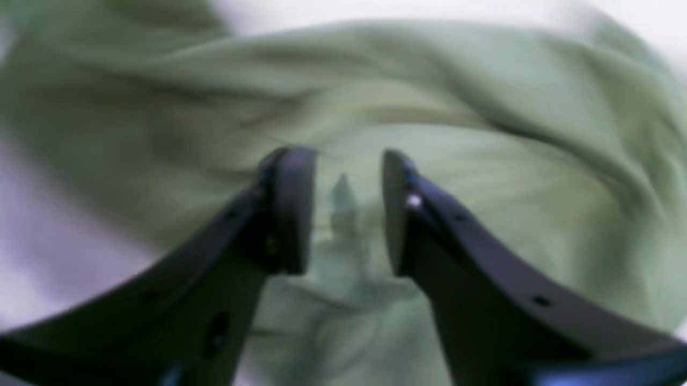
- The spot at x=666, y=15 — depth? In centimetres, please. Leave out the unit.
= 20
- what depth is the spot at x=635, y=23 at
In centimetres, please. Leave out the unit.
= 20
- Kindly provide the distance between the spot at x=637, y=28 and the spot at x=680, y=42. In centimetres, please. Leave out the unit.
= 4
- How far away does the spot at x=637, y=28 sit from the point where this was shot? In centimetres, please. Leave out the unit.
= 20
